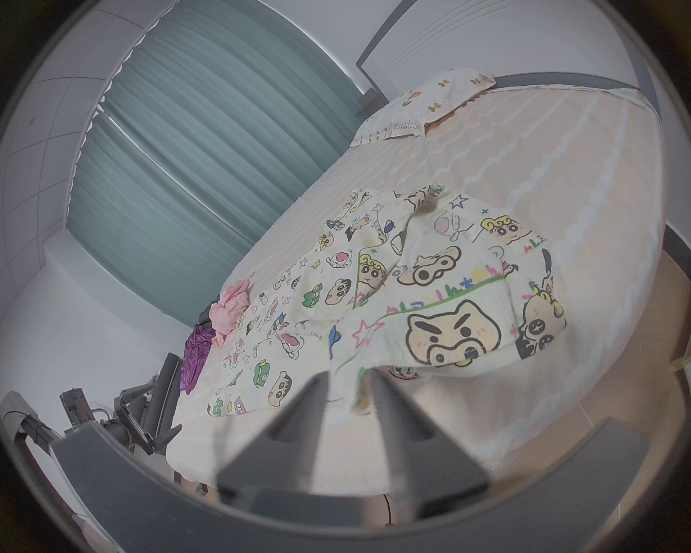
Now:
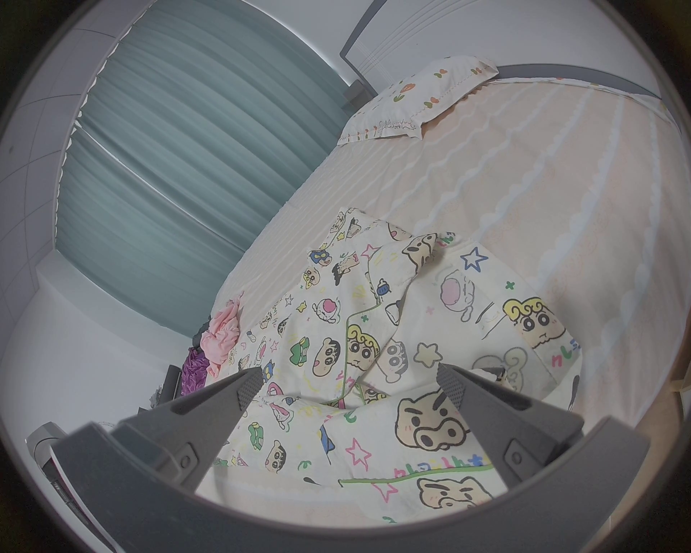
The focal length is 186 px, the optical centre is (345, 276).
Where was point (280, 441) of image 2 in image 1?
[286, 371]
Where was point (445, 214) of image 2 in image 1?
[438, 182]
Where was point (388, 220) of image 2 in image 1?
[394, 189]
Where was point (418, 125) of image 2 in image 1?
[422, 125]
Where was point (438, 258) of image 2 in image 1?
[432, 208]
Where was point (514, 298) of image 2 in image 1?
[488, 217]
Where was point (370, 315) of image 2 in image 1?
[378, 250]
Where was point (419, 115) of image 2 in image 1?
[423, 117]
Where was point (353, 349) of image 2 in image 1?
[364, 270]
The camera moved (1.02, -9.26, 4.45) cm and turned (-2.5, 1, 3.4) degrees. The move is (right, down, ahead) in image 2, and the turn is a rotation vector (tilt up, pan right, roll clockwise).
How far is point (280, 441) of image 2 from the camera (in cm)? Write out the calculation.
In image 1: (286, 371)
Lens distortion: too large to triangulate
Depth by eye ≈ 18.6 cm
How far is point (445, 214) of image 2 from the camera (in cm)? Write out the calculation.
In image 1: (438, 182)
Lens distortion: too large to triangulate
Depth by eye ≈ 21.0 cm
